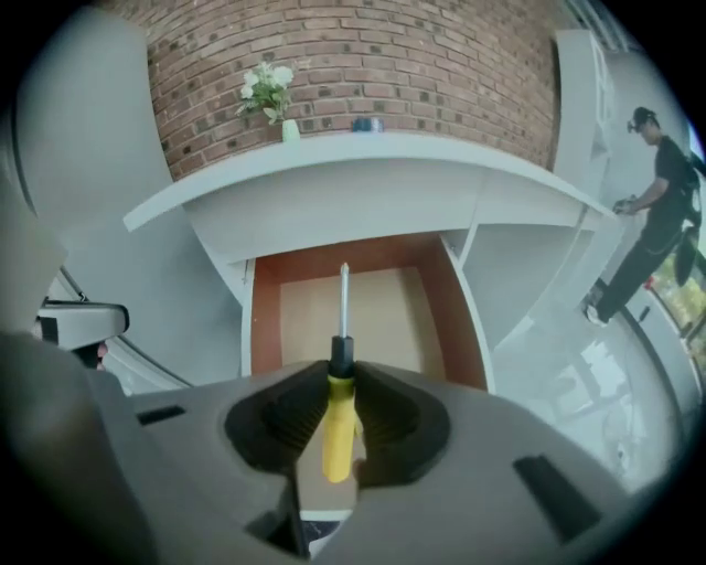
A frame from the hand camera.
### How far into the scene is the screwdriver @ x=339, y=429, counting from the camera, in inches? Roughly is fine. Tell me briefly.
4 inches or so.

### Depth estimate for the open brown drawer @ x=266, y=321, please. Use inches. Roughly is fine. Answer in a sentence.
I'd estimate 9 inches.

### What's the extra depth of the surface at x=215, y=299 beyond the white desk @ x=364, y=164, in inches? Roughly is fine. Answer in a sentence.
Depth difference is 12 inches.

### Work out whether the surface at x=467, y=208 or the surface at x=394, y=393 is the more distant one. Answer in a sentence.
That would be the surface at x=467, y=208.

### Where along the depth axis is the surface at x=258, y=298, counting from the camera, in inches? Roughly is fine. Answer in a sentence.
It's 8 inches away.

